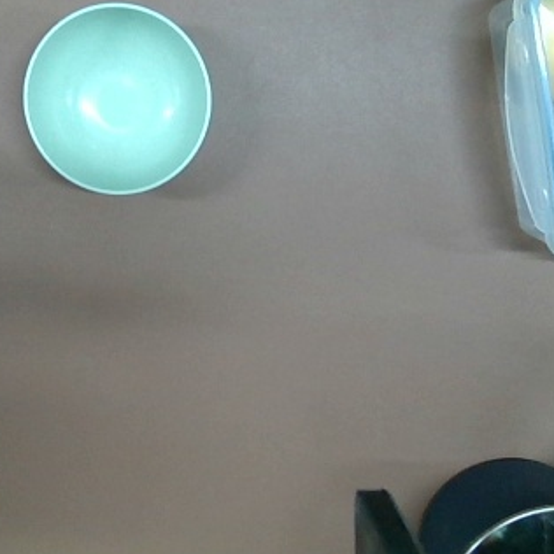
From where the picture was taken, the green bowl is about 52.0 cm away.
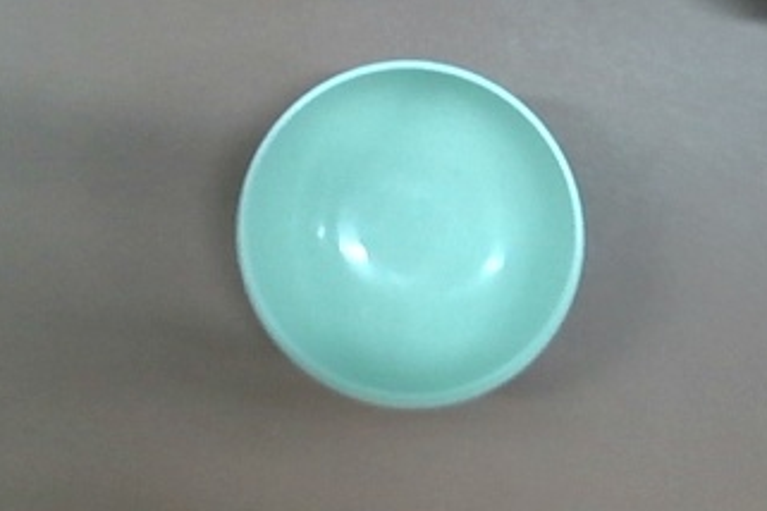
From where the picture was taken, the green bowl is about 39.7 cm away.
